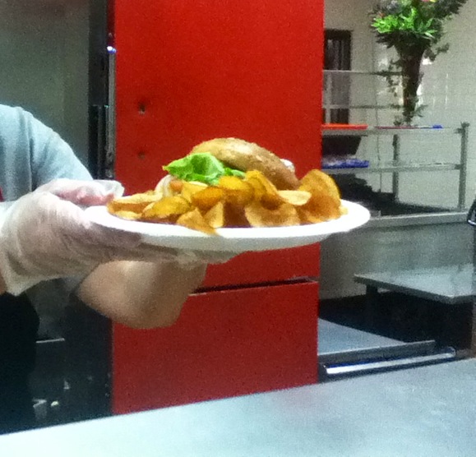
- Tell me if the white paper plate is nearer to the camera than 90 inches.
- yes
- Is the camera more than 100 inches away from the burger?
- no
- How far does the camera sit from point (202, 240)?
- 36.5 inches
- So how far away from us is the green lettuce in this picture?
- 40.0 inches
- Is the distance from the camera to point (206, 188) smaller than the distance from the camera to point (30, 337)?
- yes
